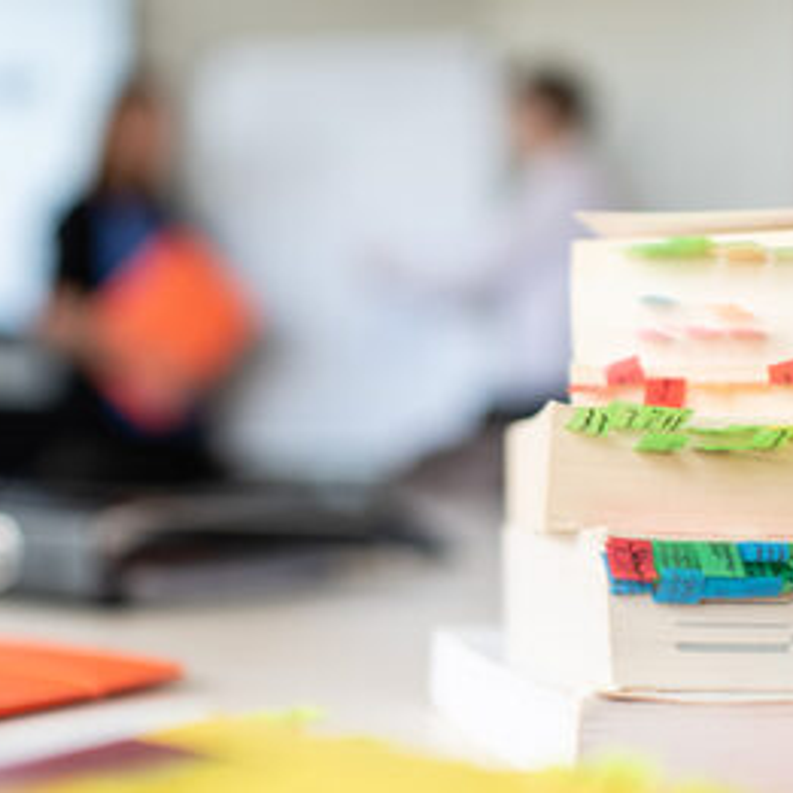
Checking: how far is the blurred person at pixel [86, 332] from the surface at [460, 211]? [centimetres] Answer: 77.7 centimetres
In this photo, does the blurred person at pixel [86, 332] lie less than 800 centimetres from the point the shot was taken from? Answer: yes
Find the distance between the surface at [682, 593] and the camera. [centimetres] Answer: Close to 164.9 centimetres.
